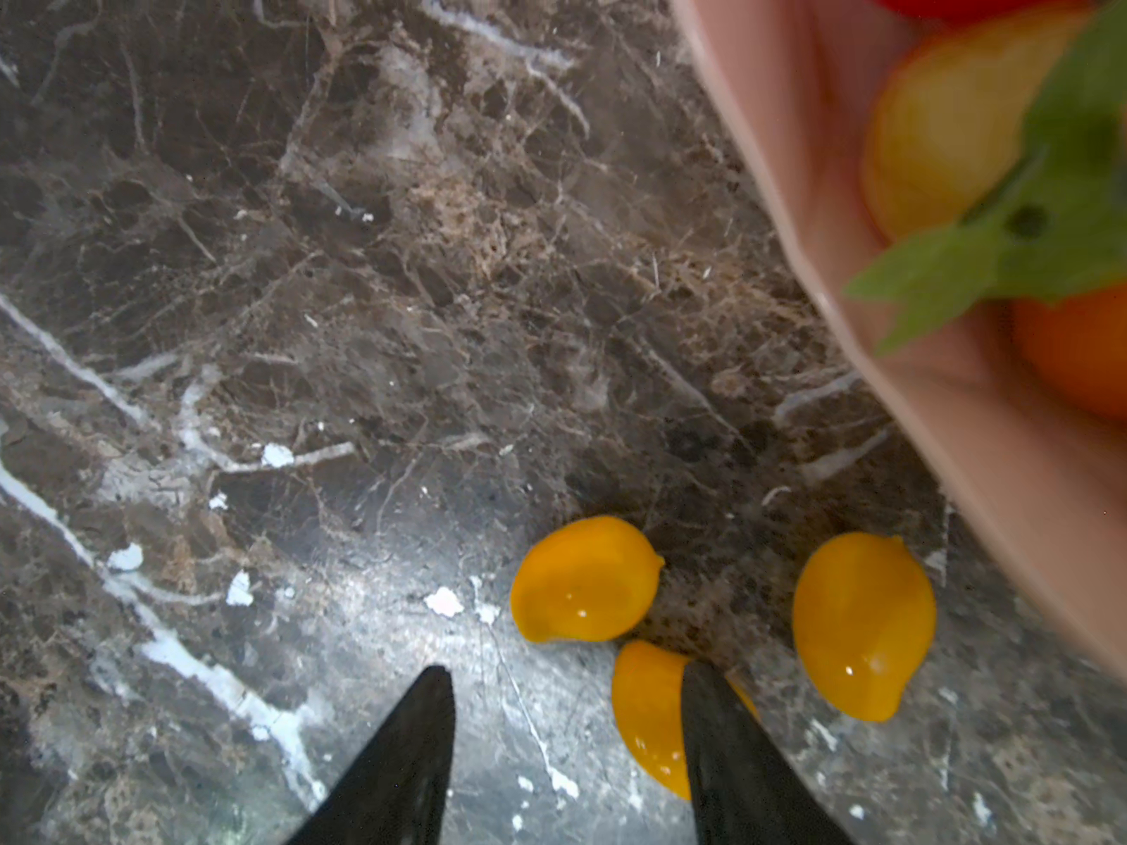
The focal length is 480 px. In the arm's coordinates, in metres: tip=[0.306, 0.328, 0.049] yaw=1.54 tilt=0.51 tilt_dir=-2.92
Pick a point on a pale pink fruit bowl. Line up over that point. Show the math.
Pale pink fruit bowl: pixel (1060, 485)
Where the gripper would land: (574, 645)
Gap right in the picture ≈ 0.078 m
Gap up in the picture ≈ 0.039 m
Picture right, in the arm's axes = (cos(yaw), sin(yaw)) = (cos(1.54), sin(1.54)) = (0.031, 1.000)
Picture up, in the arm's axes = (-sin(yaw), cos(yaw)) = (-1.000, 0.031)
Move = gap right × picture right + gap up × picture up = 0.078 × (0.031, 1.000) + 0.039 × (-1.000, 0.031) = (-0.037, 0.079) m
New position = tip + move = (0.306, 0.328) + (-0.037, 0.079) = (0.269, 0.407) m
Distance to move = √((-0.037)² + 0.079²) = 0.087 m
Lined up before the move (within 0.02 m)? 0.087 ≥ 0.02, so no
